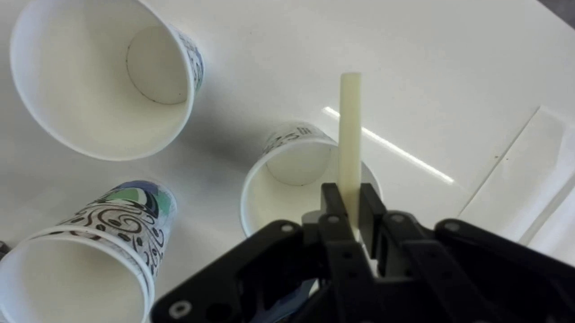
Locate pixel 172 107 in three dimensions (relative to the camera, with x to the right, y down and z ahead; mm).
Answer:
(-96, -46, 271)

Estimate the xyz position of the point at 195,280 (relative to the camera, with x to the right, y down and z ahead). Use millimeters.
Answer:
(-27, 33, 94)

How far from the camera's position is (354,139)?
0.16m

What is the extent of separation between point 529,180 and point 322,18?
0.843 ft

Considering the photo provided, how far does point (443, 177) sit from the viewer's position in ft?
1.06

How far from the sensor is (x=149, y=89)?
275mm

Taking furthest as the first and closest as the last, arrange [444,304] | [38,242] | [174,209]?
[174,209]
[38,242]
[444,304]

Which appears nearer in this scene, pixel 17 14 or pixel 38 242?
pixel 38 242

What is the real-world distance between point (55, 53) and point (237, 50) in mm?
131

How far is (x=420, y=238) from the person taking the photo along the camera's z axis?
11.2 centimetres

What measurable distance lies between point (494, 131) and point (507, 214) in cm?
9.2

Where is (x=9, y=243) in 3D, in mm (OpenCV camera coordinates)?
(-275, 78, 324)

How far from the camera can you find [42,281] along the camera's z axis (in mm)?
206

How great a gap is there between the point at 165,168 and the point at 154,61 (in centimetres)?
9.6

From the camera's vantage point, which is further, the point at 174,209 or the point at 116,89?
the point at 174,209

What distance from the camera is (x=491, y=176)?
324 millimetres

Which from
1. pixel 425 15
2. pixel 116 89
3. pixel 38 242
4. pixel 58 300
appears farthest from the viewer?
pixel 425 15

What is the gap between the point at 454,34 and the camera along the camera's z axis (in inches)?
11.11

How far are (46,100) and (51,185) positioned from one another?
166mm

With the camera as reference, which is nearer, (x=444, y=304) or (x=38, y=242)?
(x=444, y=304)

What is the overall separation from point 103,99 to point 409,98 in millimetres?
246

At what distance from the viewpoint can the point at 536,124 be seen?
0.31 m

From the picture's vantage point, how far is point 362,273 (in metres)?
0.09
